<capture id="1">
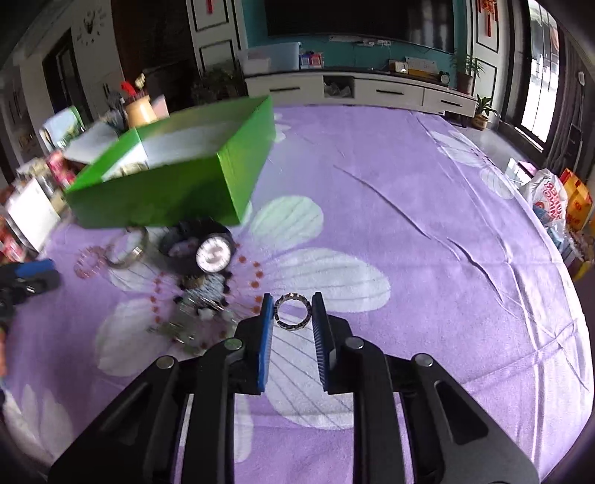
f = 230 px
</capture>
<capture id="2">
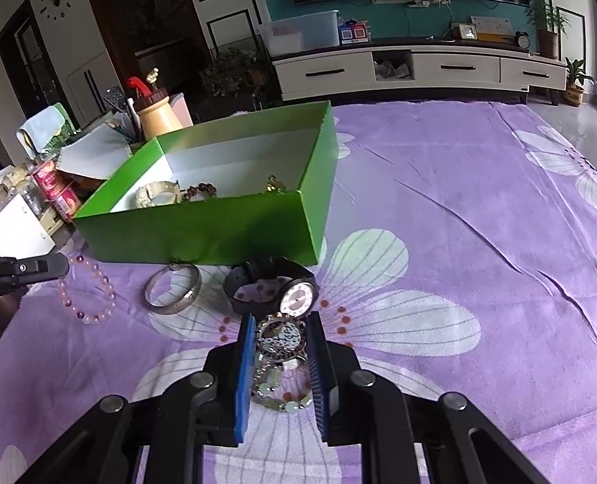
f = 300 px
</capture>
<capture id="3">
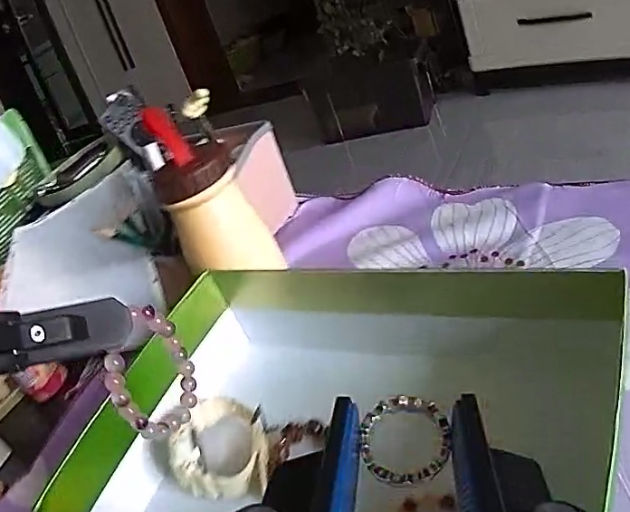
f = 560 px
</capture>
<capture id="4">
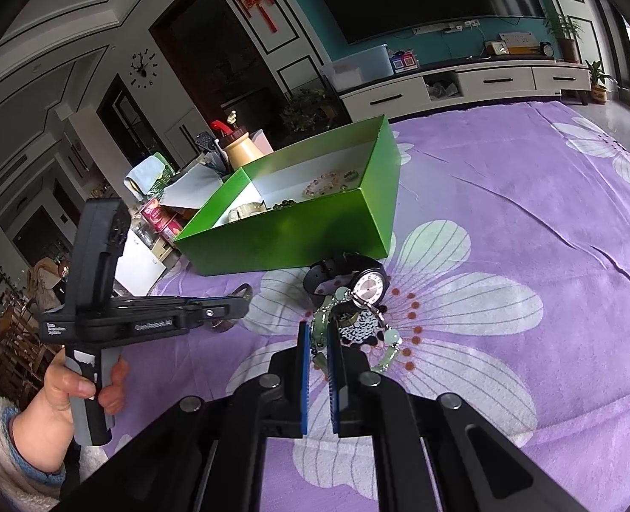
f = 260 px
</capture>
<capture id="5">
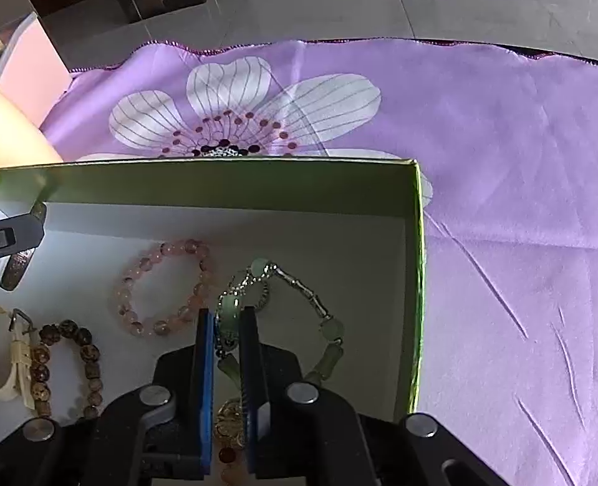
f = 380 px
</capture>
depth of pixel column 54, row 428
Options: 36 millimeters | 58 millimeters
58 millimeters
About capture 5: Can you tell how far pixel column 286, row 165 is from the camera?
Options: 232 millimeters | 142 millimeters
142 millimeters
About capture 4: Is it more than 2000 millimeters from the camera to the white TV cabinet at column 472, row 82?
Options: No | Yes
No
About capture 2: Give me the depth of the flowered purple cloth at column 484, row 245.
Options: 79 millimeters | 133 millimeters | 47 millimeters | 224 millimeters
224 millimeters
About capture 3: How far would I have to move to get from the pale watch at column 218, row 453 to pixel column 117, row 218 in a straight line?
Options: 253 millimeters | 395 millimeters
253 millimeters
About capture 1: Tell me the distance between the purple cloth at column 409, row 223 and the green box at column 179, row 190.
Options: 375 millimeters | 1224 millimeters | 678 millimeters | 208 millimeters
208 millimeters
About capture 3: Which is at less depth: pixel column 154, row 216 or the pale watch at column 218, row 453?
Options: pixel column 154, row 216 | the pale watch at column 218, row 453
the pale watch at column 218, row 453
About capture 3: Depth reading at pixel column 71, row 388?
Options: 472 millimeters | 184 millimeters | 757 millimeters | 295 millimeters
472 millimeters
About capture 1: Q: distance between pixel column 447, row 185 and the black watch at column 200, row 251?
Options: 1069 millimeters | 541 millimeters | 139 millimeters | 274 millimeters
274 millimeters
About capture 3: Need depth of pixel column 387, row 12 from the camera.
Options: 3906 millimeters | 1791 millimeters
1791 millimeters
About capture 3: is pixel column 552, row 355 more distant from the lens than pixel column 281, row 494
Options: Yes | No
Yes
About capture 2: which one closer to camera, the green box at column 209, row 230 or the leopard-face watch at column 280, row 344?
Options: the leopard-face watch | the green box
the leopard-face watch
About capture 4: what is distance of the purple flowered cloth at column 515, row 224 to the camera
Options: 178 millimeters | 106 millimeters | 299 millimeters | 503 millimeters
178 millimeters
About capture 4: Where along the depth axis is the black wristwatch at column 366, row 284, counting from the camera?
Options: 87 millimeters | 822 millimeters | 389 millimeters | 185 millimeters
185 millimeters
